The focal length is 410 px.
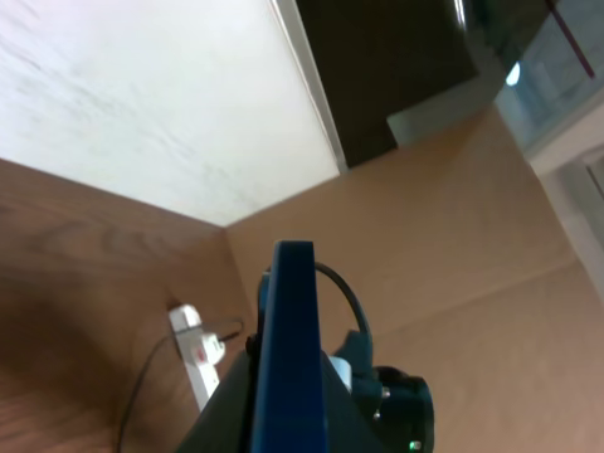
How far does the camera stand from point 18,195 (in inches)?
18.39

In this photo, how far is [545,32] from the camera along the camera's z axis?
2936mm

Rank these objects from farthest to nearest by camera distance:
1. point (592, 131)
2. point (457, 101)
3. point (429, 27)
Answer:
1. point (592, 131)
2. point (457, 101)
3. point (429, 27)

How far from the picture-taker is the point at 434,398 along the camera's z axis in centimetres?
93.9

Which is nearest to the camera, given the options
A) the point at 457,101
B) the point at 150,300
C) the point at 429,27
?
the point at 150,300

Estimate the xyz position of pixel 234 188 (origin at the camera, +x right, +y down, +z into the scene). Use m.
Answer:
(-0.146, -0.083, 0.875)

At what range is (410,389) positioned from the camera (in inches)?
11.90

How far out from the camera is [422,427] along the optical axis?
28.4cm

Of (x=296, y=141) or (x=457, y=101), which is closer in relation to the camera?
(x=296, y=141)

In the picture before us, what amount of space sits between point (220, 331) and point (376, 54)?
62.3 centimetres

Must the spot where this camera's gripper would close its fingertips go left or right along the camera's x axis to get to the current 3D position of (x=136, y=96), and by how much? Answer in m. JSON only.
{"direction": "left", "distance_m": 0.184}

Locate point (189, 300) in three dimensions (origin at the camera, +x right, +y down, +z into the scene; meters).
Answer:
(-0.219, 0.143, 0.785)

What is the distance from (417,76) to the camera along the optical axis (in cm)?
85.8

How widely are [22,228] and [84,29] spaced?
0.805 feet

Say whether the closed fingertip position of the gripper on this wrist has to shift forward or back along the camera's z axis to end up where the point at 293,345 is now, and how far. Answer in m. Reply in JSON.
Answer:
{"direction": "back", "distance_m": 0.023}

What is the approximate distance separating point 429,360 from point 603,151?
270.0 cm

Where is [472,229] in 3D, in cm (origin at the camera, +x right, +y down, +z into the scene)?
(39.6, 0.7, 96.7)

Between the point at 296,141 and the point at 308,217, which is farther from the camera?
the point at 308,217

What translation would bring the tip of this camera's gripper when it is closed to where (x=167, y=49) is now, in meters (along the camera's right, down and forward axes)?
(-0.131, -0.212, 0.310)

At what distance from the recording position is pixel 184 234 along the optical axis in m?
0.89

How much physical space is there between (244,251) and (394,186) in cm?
43.4

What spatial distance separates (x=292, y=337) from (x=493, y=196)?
100.0 centimetres

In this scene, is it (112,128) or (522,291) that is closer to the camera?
(112,128)

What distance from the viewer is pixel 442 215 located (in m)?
0.99

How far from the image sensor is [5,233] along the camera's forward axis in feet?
1.41

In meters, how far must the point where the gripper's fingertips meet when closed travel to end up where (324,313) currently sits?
0.95

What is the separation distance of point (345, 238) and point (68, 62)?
775 millimetres
